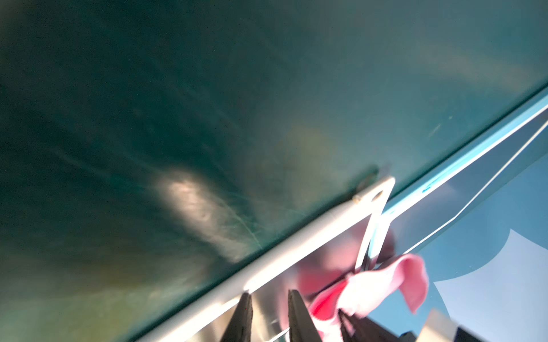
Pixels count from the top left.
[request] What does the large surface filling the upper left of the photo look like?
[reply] It is a smooth, dark green surface with some blurry reflections of light on it.
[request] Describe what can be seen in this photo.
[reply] A dark green, slightly shiny surface fills much of the view, with a pale raised edge or frame running diagonally across the lower right. Near the bottom right there is a soft-looking pink item, close to the dark tips of what seems to be a gripper. Beyond the edge are areas of blue and white.
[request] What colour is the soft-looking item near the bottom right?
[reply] Pink
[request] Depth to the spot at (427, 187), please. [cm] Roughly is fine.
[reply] about 12 centimeters
